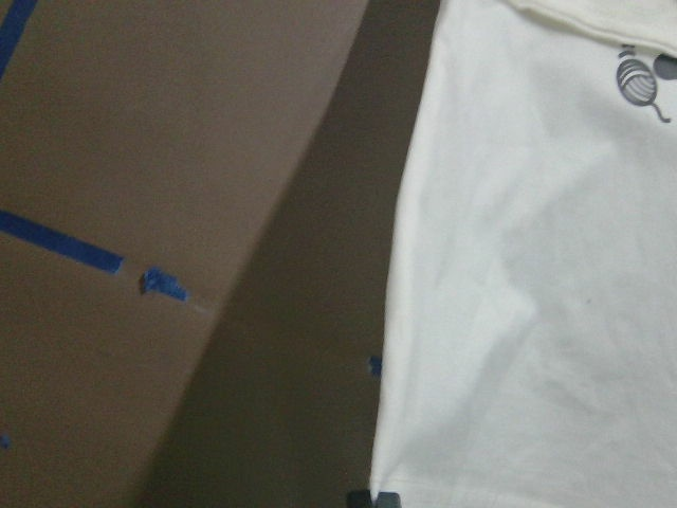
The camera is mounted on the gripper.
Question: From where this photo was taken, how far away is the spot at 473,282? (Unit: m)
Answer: It's roughly 0.269 m from the lens.

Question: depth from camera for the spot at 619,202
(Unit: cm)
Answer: 29.7 cm from the camera.

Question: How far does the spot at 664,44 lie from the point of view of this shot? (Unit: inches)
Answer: Approximately 11.9 in.

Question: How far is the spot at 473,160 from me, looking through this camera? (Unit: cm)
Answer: About 27.0 cm from the camera.

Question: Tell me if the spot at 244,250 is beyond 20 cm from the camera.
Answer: yes

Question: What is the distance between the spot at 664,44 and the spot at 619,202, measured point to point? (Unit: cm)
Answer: They're about 10.4 cm apart.

